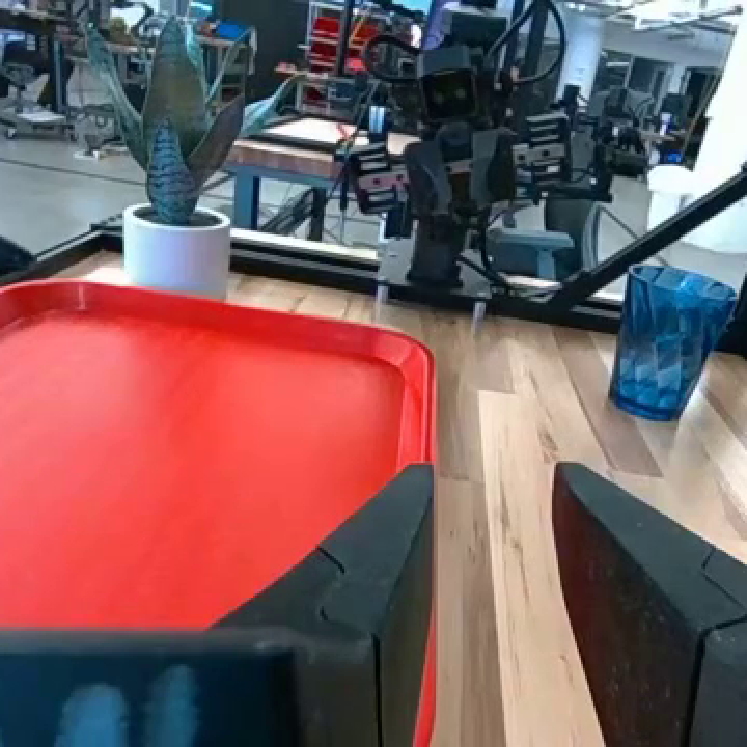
Question: Hey, is the tray near [73, 465] within 160 millimetres of your fingertips right now? Write 1 for yes and 0 for no.
Answer: 0

